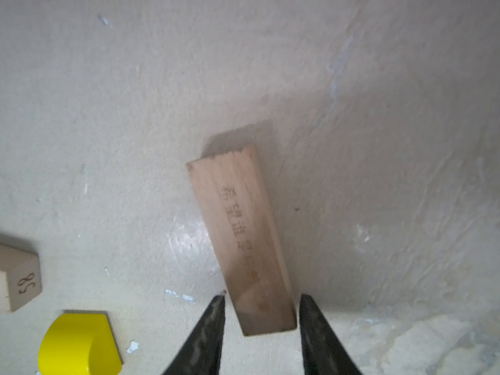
Relative to where the hand is now, is the tan plank at (12, 263) left or right?
a: left
b: right
Answer: a: left
What 3D move, in the hand's own frame, puts the fingertips on the yellow block at (78, 351)?
a: 93 millimetres to the right, 31 millimetres down and 2 millimetres forward
b: 93 millimetres to the left, 31 millimetres up and 2 millimetres forward
c: 93 millimetres to the left, 31 millimetres down and 2 millimetres forward
d: 93 millimetres to the right, 31 millimetres up and 2 millimetres forward
Answer: c: 93 millimetres to the left, 31 millimetres down and 2 millimetres forward
Distance the end effector must still advance to draw even with the tan plank at (12, 263)?
a: 19 millimetres
b: 32 millimetres
Answer: a: 19 millimetres
